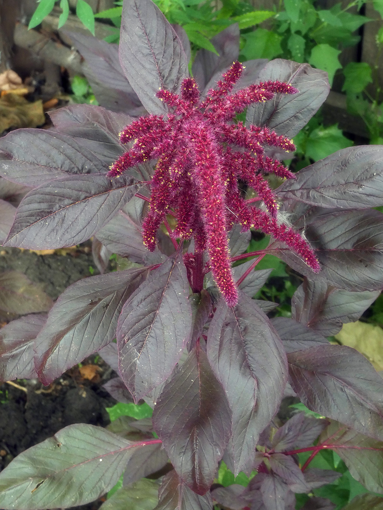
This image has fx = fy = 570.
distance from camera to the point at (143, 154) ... 0.462 metres
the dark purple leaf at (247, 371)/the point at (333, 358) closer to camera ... the dark purple leaf at (247, 371)
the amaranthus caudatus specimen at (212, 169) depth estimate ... 0.432 metres
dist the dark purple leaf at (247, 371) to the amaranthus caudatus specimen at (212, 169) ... 0.167 metres
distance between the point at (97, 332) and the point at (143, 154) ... 0.170 metres
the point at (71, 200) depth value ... 0.462 metres
